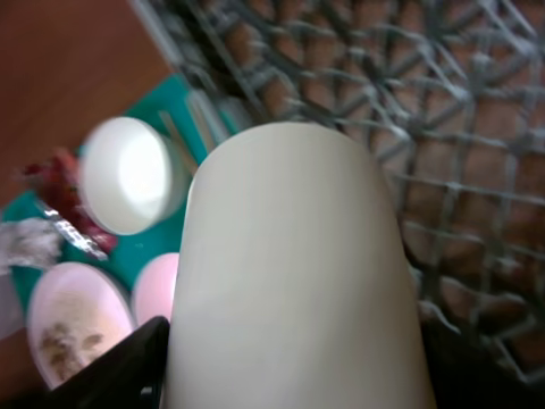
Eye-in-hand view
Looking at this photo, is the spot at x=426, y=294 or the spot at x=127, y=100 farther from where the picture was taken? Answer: spot at x=127, y=100
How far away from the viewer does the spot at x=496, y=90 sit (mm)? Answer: 263
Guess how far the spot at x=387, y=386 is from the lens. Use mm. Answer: 73
